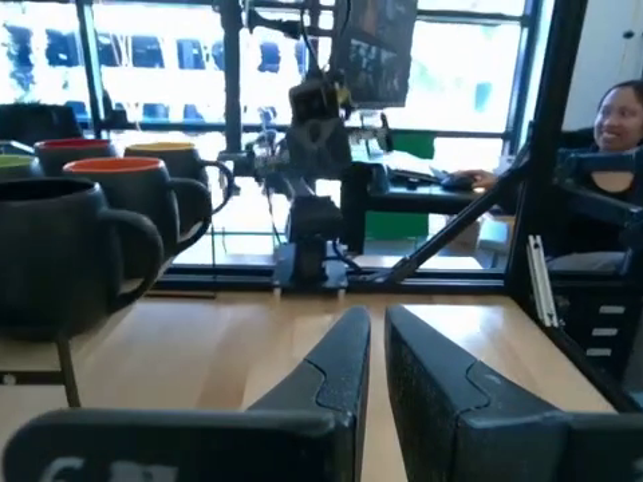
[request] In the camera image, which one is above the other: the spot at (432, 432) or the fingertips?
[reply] the fingertips
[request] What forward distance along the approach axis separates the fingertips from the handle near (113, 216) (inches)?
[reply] roughly 7.8 inches
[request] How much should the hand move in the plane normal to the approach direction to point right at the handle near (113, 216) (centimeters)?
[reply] 16.7 centimeters left, 3.0 centimeters down
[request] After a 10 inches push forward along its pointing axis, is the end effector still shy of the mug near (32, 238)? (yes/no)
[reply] no
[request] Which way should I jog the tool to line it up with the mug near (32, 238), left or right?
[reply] left
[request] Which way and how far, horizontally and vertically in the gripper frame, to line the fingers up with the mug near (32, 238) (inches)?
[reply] 7.9 inches left, 1.3 inches down
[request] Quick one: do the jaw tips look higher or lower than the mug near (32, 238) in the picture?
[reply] lower
